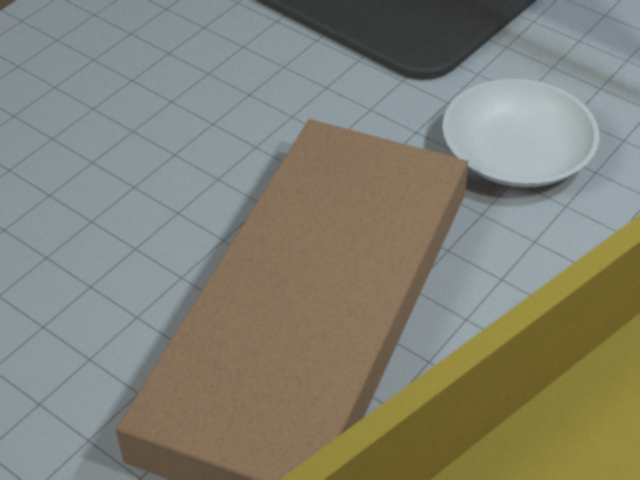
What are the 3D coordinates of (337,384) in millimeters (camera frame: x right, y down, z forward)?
(8, 69, 554)

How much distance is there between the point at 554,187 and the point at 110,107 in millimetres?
283

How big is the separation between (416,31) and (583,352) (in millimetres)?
276

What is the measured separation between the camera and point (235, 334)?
57.5 centimetres

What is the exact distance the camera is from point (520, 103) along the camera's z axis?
723 millimetres

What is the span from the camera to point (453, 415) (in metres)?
0.52

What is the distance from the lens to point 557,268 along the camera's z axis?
643mm

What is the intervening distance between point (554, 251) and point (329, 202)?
0.13 meters

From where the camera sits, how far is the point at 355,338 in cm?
57.3

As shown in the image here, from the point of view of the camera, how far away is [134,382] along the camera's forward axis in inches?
23.39

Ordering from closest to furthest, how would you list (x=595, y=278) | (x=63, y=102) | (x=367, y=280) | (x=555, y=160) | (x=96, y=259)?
(x=595, y=278) → (x=367, y=280) → (x=96, y=259) → (x=555, y=160) → (x=63, y=102)

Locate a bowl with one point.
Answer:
[521,132]

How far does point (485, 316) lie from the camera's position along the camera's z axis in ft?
2.04

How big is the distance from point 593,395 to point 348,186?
0.572ft

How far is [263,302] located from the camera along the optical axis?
0.59 m

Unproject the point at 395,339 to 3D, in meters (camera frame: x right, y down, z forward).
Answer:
(0.039, 0.052, 0.599)

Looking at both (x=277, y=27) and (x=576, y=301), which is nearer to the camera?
(x=576, y=301)

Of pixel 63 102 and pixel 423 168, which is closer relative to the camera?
pixel 423 168
